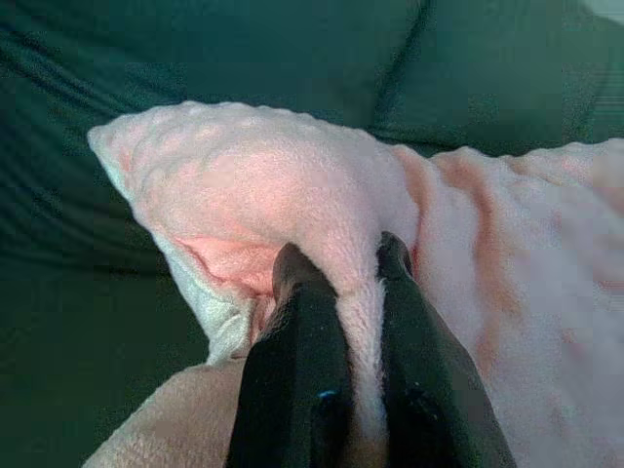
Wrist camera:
What's the front-to-back distance from the spot at pixel x=589, y=427 to the spot at pixel x=174, y=136, relative to the camera? In mm, please. Leave out the unit. Answer: 57
What is the depth value of the spot at pixel x=419, y=174? In mm, please. Leave out the unit. Answer: 128
How far is the spot at pixel x=222, y=303 to the spot at pixel x=174, y=136? In mm, please. Leave out the unit. Answer: 61
